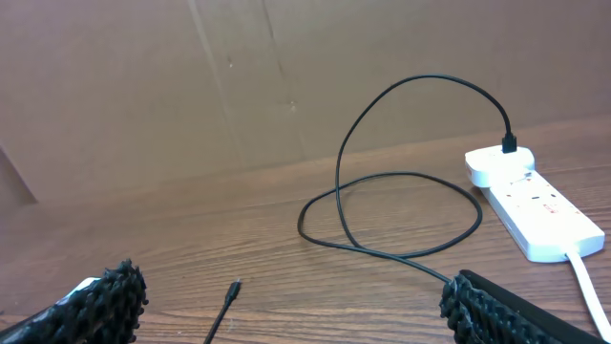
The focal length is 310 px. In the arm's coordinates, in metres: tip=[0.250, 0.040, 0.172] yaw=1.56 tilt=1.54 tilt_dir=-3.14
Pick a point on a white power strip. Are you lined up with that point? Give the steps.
White power strip: at (557, 235)
Spot straight below the gripper: below the picture
Error right in the picture ≈ 0.199 m
Error up in the picture ≈ 0.161 m
Picture right, in the arm's axes = (cos(yaw), sin(yaw)) = (cos(1.56), sin(1.56)) = (0.011, 1.000)
Picture up, in the arm's axes = (-sin(yaw), cos(yaw)) = (-1.000, 0.011)
Move = error right × picture right + error up × picture up = 0.199 × (0.011, 1.000) + 0.161 × (-1.000, 0.011) = (-0.159, 0.201) m
Target = tip + move = (0.250, 0.040) + (-0.159, 0.201) = (0.091, 0.241) m
Length of the move = √((-0.159)² + 0.201²) = 0.256 m
Lined up (within 0.02 m)? 0.256 ≥ 0.02, so no
